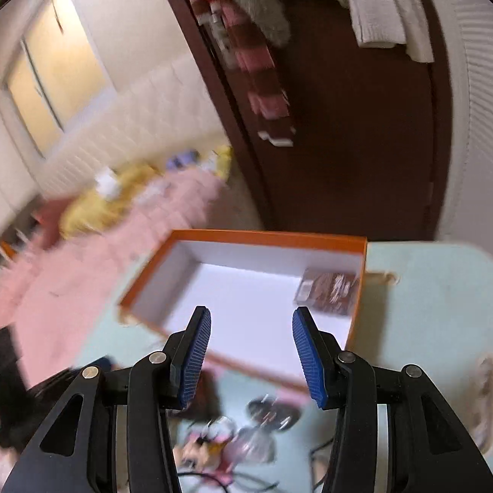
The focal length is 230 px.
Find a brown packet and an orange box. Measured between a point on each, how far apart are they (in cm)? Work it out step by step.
Brown packet: at (330, 290), depth ≈ 21.0 cm
Orange box: at (270, 236), depth ≈ 23.1 cm
Gap across the image ≈ 7.7 cm
Depth gap = 23.1 − 21.0 = 2.1 cm
Total distance = √(gap across the image² + depth gap²) = √(7.7² + 2.1²) = 8.0 cm
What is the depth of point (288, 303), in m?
0.242
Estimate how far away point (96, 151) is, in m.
0.964
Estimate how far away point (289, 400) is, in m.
0.171
